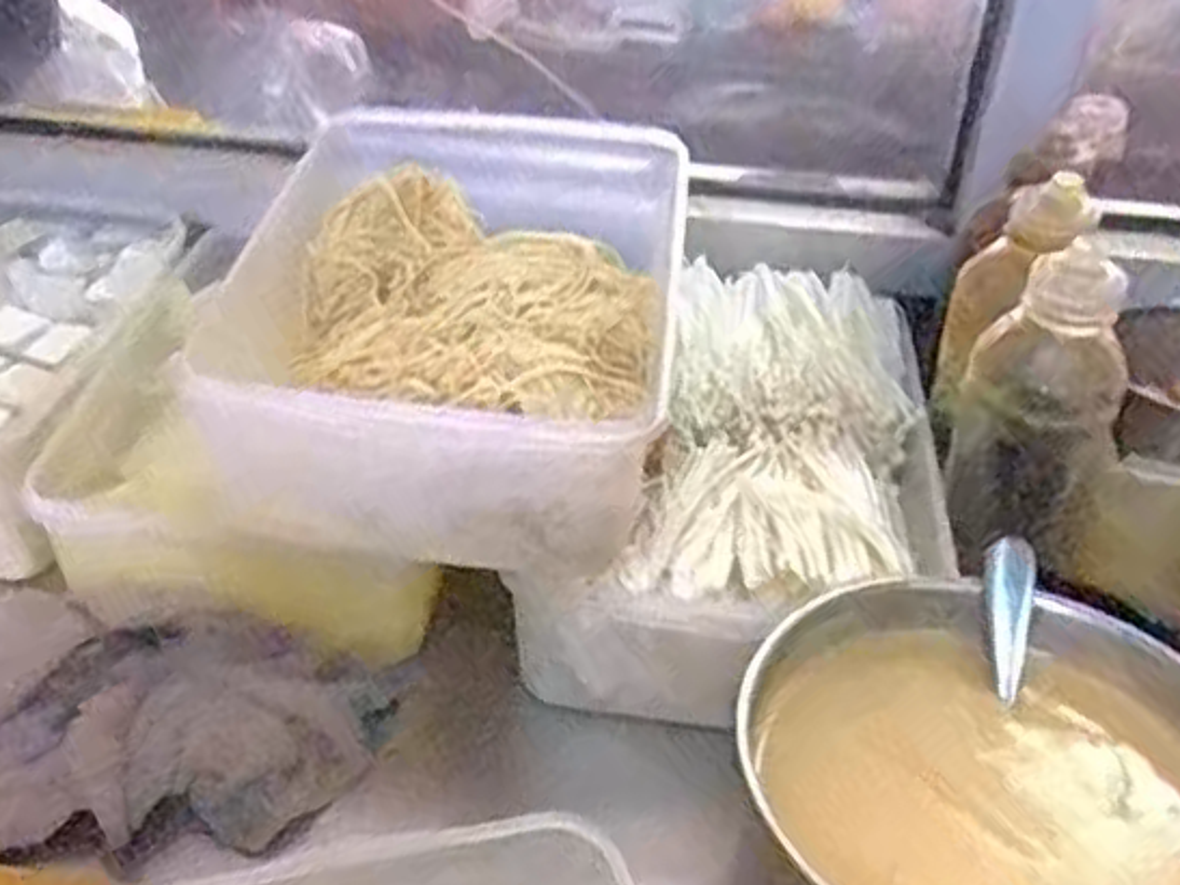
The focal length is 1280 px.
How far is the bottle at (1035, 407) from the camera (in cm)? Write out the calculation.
Opposite edges: (1087, 240), (1042, 568)
True size ≈ 15.9 cm
Size in pixels = √((1087 − 1042)² + (568 − 240)²) = 331 px
Depth = focal length × true size / size in pixels = 1280 × 15.9 / 331 = 61.5 cm
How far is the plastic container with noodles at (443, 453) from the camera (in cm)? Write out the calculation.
Opposite edges: (185, 342), (671, 339)
True size ≈ 26.5 cm
Size in pixels = √((671 − 185)² + (342 − 339)²) = 486 px
Depth = focal length × true size / size in pixels = 1280 × 26.5 / 486 = 69.8 cm
